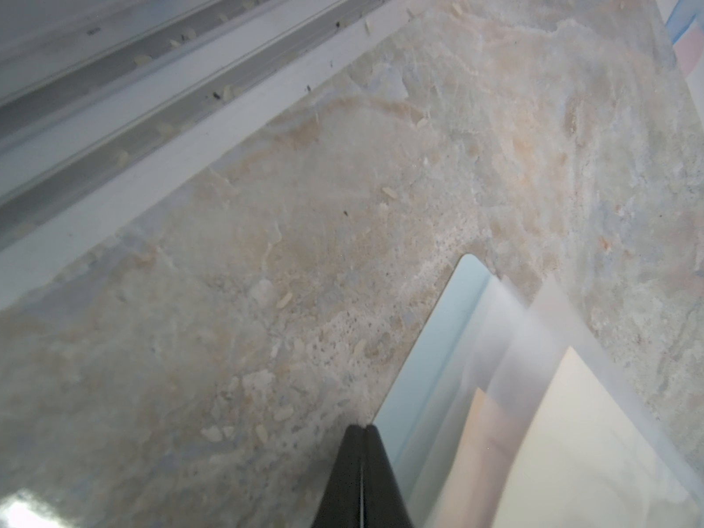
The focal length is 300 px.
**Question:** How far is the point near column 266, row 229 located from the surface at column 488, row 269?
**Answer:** 95 mm

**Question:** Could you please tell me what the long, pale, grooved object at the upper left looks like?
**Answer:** It looks like a sliding window or door track.

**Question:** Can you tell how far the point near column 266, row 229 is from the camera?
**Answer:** 93 mm

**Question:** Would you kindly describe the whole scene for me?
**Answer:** A marbled grey and brown surface fills most of the view, with small pale flecks and dark specks scattered on it. A white-grey grooved track runs across the upper left, and a translucent sleeve with a light blue edge and cream and peach sheets lies at the lower right. The dark, pointed tips of a gripper are visible at the bottom.

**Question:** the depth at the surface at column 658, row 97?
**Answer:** 215 mm

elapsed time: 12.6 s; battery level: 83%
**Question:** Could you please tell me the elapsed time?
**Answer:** 12.6 s

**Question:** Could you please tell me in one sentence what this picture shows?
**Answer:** It shows a close view of a mottled grey-brown stone-look surface with a pale metal or plastic track along one side and a translucent folder holding papers, with dark gripper tips at the bottom edge.

